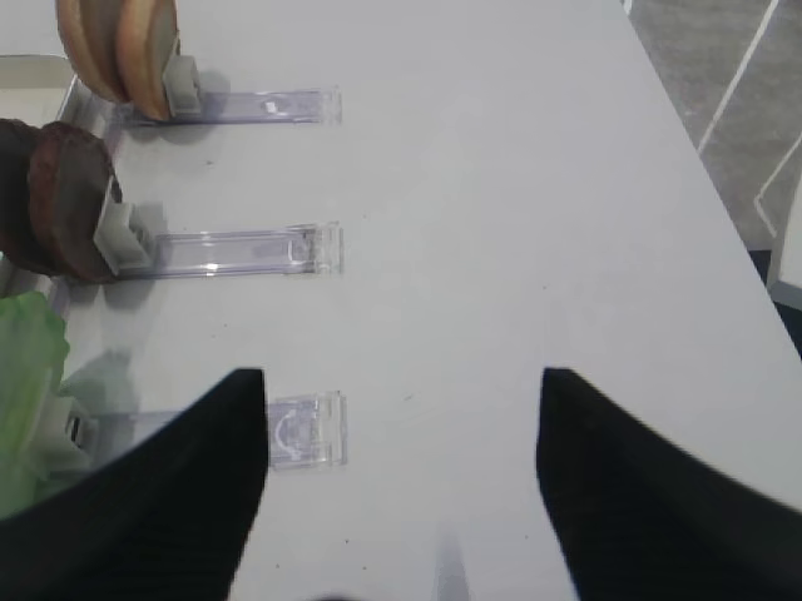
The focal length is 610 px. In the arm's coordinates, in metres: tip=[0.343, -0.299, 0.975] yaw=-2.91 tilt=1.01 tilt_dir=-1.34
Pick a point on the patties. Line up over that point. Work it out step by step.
Patties: pixel (63, 200)
Going straight down, the gripper lands at: (397, 593)
Offset right in the picture ≈ -0.177 m
Offset up in the picture ≈ 0.170 m
Picture right, in the arm's axes = (cos(yaw), sin(yaw)) = (cos(-2.91), sin(-2.91)) = (-0.973, -0.230)
Picture up, in the arm's axes = (-sin(yaw), cos(yaw)) = (0.230, -0.973)
Move = offset right · picture right + offset up · picture up = -0.177 · (-0.973, -0.230) + 0.170 · (0.230, -0.973) = (0.211, -0.125) m
Target = tip + move = (0.343, -0.299) + (0.211, -0.125) = (0.554, -0.424) m
Distance to move = √(0.211² + (-0.125)²) = 0.245 m
Lined up before the move (within 0.02 m)? 0.245 ≥ 0.02, so no
